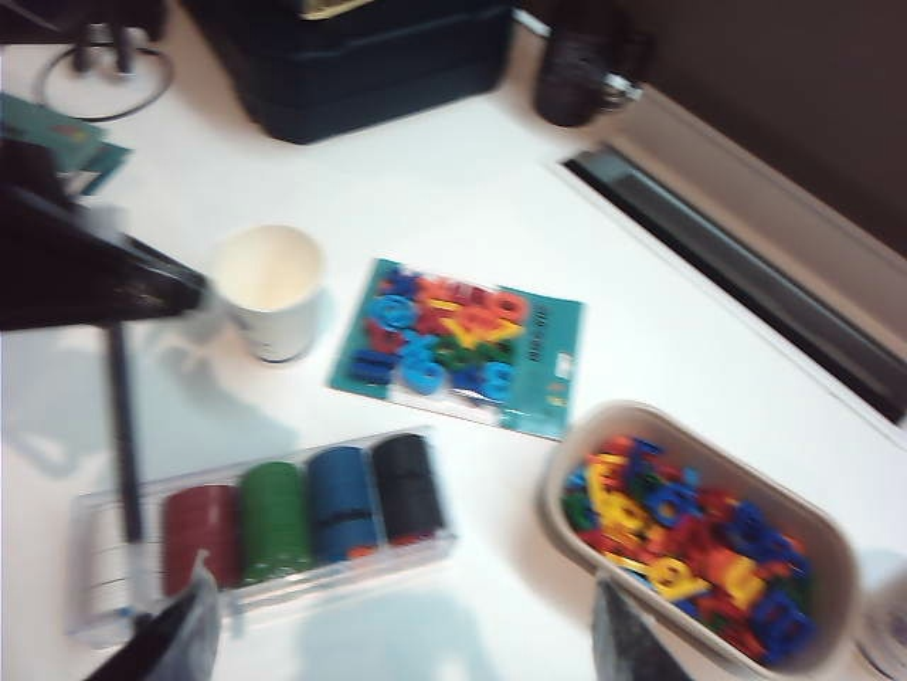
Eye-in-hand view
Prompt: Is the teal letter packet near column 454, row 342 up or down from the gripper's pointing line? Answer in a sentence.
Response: In the gripper frame, the vertical direction toward the teal letter packet near column 454, row 342 is down.

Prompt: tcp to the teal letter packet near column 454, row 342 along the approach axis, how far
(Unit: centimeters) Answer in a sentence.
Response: In the pointing direction, the distance still to close between the jaws and the teal letter packet near column 454, row 342 is 34.9 centimetres.

